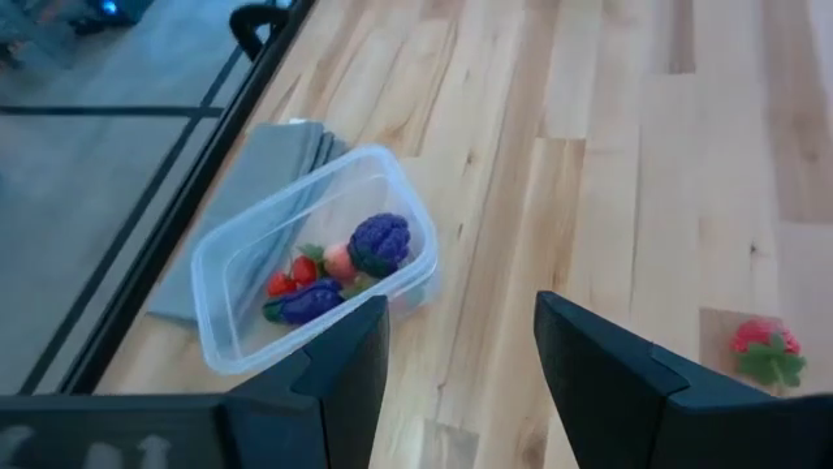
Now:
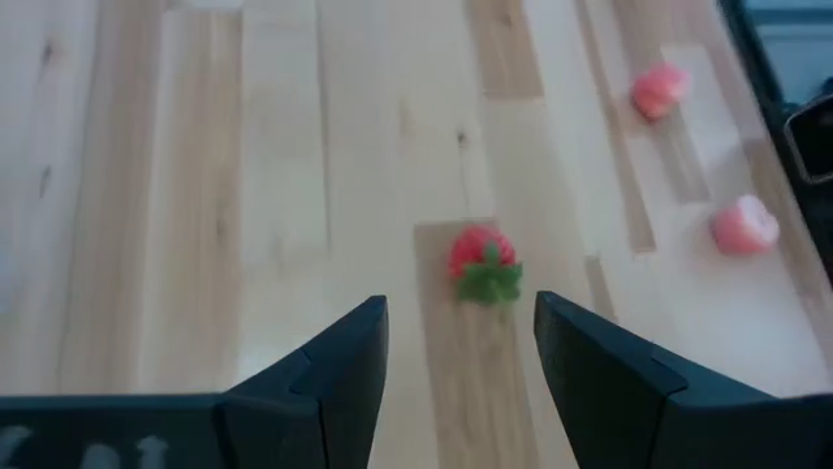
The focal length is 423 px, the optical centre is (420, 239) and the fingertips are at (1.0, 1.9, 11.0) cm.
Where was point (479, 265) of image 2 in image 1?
[762, 347]
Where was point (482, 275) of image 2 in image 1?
[764, 356]
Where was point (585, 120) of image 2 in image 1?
out of view
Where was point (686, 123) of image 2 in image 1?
out of view
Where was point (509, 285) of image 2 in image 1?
[790, 373]
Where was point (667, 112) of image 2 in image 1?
out of view
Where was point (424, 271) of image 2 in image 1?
[706, 344]
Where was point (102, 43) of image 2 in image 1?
[498, 155]
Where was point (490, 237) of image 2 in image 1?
[775, 329]
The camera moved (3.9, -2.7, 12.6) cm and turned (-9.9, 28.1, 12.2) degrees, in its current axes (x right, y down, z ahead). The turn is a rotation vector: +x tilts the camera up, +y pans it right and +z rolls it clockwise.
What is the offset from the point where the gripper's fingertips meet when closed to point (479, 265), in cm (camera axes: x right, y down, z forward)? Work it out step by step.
Same point in image 1: (762, 347)
Lens distortion: small
With the camera's turn undone = (762, 347) rotated by (9.9, -28.1, -12.2) degrees = (504, 218)
Shift in y = 218 − 265 = -47 px
Pixels from centre = 218 − 239 = -21 px
Depth = (focal length × move down − pixels from centre × move ahead) ÷ shift = (423 × (-2.7) − (-21) × 12.6) ÷ (-47) = (-1142.1 − (-264.6)) ÷ (-47) = -877.5 ÷ (-47) = 18.7 cm
Right of the camera = (x − centre x) × depth ÷ focal length = (479 − 420) × 18.7 ÷ 423 = 2.6 cm
Down from the camera = (y − centre y) × depth ÷ focal length = (265 − 239) × 18.7 ÷ 423 = 1.1 cm
Offset = (right, down, depth) − fingertips = (2.6, 1.1, 18.7) − (1.0, 1.9, 11.0) = (1.6, -0.8, 7.7) cm
Between the fingers? no
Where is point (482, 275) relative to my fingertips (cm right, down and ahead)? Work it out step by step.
Same point in image 1: (764, 356)
Lens distortion: small
With the camera's turn undone = (764, 356) rotated by (9.9, -28.1, -12.2) degrees = (506, 224)
Shift in y = 224 − 275 = -51 px
Pixels from centre = 224 − 239 = -15 px
Depth = (focal length × move down − pixels from centre × move ahead) ÷ shift = (423 × (-2.7) − (-15) × 12.6) ÷ (-51) = (-1142.1 − (-189)) ÷ (-51) = -953.1 ÷ (-51) = 18.7 cm
Right of the camera = (x − centre x) × depth ÷ focal length = (482 − 420) × 18.7 ÷ 423 = 2.7 cm
Down from the camera = (y − centre y) × depth ÷ focal length = (275 − 239) × 18.7 ÷ 423 = 1.6 cm
Offset = (right, down, depth) − fingertips = (2.7, 1.6, 18.7) − (1.0, 1.9, 11.0) = (1.7, -0.3, 7.7) cm
Between the fingers? no
